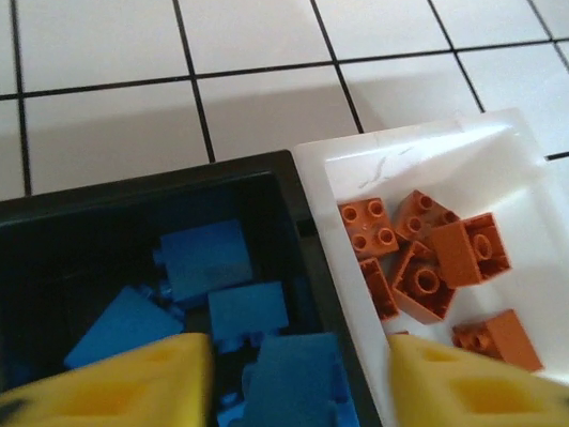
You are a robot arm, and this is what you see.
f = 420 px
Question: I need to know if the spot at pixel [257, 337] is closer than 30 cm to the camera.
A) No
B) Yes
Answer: B)

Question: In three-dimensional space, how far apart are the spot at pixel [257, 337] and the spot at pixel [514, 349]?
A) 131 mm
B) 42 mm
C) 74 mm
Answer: A)

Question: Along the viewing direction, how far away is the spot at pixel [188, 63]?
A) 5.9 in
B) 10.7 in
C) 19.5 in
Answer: B)

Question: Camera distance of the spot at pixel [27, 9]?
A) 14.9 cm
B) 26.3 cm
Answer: B)

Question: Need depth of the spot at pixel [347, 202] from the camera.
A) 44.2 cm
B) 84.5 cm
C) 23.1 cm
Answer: C)

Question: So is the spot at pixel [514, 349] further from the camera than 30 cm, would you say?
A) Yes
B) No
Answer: B)

